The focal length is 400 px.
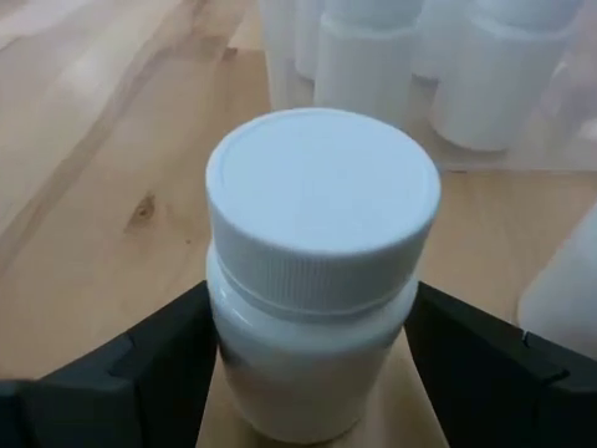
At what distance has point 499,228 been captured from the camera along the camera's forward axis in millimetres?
171

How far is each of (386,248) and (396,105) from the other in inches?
4.94

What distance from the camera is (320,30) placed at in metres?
0.156

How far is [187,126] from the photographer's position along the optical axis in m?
0.216

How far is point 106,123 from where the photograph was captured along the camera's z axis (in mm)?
213

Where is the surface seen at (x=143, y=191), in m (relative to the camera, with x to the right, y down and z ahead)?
(-0.070, -0.015, 0.177)

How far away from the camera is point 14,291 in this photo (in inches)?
5.31

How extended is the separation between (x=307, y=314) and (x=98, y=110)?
8.29 inches

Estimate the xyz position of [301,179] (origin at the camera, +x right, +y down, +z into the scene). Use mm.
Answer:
(0, -7, 66)

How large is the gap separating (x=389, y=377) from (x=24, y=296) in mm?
125

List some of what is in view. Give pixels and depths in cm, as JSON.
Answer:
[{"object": "white pill bottle", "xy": [316, 249], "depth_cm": 5.7}]

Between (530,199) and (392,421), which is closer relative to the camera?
(392,421)

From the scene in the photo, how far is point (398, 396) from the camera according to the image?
0.119 metres

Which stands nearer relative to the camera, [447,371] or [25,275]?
[447,371]

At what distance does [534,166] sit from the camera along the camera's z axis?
20.2 centimetres

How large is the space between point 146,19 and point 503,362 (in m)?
0.365

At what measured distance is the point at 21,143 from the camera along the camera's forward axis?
19.7cm

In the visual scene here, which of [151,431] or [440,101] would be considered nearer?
[151,431]
